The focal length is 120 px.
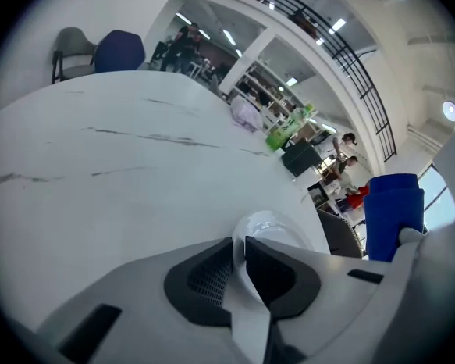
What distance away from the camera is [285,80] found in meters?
3.368

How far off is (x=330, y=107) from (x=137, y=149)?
14.951ft

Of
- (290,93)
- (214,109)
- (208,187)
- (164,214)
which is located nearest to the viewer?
(164,214)

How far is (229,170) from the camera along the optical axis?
0.187 meters

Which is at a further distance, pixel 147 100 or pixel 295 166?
pixel 295 166

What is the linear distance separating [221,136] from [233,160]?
0.224 ft

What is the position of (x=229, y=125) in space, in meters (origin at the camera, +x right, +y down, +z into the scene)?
(0.005, -0.156, 0.310)

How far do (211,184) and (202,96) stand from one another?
1.162 ft

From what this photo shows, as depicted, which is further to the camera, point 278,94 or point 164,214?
point 278,94

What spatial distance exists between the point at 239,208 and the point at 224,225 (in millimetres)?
33

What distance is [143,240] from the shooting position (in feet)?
0.247

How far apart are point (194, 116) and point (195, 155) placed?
127mm

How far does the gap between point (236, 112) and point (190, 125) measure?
0.232 meters

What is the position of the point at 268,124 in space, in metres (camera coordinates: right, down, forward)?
(0.760, -1.074, 1.989)

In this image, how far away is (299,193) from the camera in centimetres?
33.1

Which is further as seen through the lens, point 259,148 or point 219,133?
point 259,148

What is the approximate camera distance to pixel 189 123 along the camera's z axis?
0.199 m

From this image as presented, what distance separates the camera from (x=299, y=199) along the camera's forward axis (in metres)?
0.306

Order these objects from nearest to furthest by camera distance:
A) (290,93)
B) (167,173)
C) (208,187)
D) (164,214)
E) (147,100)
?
1. (164,214)
2. (167,173)
3. (208,187)
4. (147,100)
5. (290,93)

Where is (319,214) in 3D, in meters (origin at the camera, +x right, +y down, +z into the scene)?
(0.379, 0.138, 0.402)

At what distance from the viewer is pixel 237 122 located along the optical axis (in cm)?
37.5

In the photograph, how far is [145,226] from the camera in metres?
0.081

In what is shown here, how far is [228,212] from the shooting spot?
135 millimetres
